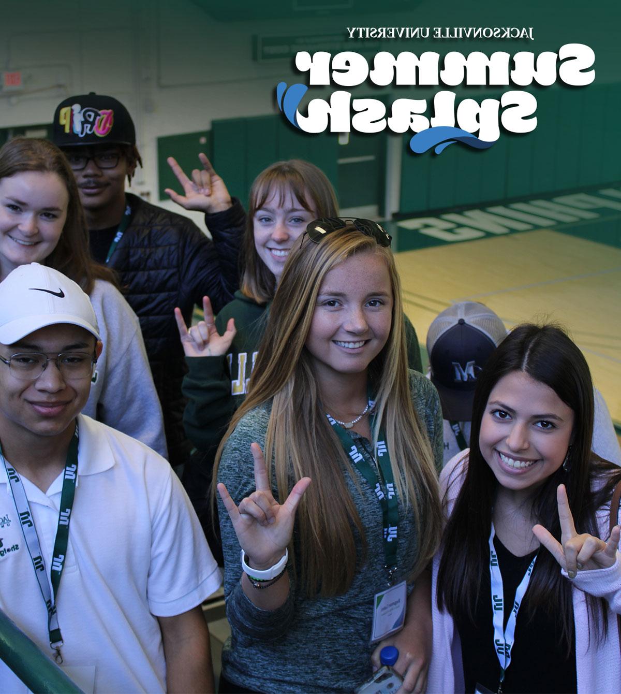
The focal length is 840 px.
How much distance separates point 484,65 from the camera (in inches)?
364

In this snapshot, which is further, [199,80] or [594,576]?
[199,80]

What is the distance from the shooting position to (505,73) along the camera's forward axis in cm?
886

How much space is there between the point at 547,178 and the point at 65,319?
366 inches

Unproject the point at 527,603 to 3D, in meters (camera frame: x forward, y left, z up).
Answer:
(1.88, -0.49, -0.57)

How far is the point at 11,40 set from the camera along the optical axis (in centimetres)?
794

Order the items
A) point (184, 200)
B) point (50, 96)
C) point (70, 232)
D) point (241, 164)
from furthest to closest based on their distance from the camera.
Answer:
point (241, 164)
point (50, 96)
point (184, 200)
point (70, 232)

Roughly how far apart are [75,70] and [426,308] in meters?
4.39

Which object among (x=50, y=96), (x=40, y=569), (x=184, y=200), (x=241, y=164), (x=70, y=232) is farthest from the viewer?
(x=241, y=164)

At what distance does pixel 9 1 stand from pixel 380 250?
7.24 metres

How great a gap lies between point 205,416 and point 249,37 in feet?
27.0

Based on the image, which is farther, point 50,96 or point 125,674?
point 50,96

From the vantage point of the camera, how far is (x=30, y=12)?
26.2 feet

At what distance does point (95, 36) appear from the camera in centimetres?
859

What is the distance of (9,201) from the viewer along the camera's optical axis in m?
2.43

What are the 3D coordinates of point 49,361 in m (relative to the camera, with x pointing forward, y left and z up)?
(1.73, 0.54, -0.03)

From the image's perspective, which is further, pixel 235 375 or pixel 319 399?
pixel 235 375

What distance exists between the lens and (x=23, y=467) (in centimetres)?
174

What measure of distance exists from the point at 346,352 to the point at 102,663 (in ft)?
2.72

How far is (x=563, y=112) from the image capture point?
31.3 ft

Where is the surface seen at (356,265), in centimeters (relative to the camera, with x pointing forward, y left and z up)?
(190, -10, 18)

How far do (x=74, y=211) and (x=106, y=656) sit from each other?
135 cm

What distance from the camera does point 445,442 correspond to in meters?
2.68
